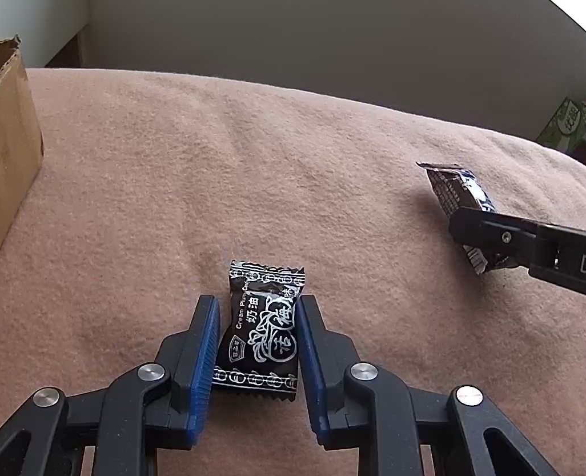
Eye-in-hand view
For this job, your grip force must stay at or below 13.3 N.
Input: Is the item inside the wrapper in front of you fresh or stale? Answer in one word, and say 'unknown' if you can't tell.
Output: Unknown
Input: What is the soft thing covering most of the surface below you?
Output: A pinkish-brown cloth
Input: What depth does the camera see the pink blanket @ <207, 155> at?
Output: 0.170 metres from the camera.
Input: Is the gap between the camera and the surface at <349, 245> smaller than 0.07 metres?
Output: Nope.
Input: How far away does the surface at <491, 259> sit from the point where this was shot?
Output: Close to 0.153 metres.
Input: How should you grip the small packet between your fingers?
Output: Gently, without crushing it
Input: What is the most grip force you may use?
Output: 13.3 N
